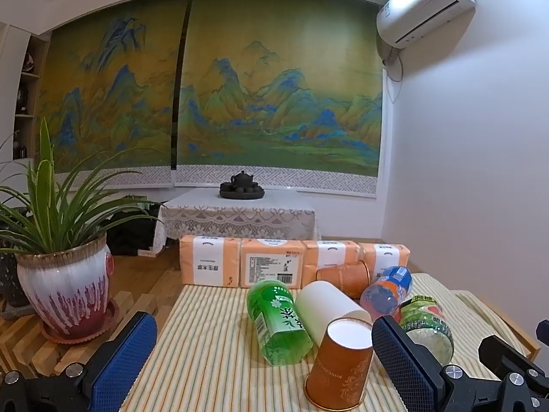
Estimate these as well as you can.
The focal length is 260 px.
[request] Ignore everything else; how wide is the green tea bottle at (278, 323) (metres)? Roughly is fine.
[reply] 0.05
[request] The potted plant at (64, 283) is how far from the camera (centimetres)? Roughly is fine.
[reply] 25
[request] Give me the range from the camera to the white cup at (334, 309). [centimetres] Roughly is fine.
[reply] 30
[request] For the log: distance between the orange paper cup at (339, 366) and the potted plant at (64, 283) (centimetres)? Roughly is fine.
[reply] 32
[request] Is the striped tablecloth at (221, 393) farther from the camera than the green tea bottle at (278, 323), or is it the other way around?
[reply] green tea bottle
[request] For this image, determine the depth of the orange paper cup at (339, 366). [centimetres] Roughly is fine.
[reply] 21
